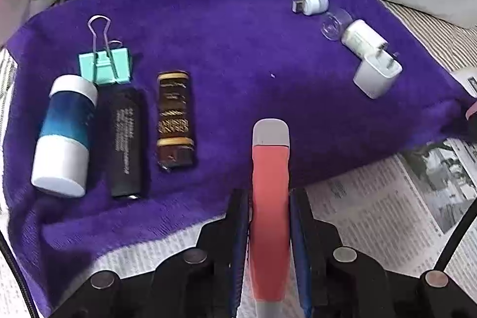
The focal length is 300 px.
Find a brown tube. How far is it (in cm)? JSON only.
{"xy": [173, 120], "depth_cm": 19.1}
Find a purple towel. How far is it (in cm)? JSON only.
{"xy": [233, 44], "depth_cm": 25.2}
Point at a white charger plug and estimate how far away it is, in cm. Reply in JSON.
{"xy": [376, 73], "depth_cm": 22.3}
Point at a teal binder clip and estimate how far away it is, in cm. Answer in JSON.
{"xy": [105, 64], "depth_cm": 20.5}
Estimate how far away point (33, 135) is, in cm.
15.6
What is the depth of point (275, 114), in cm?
21.6
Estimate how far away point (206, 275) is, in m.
0.075
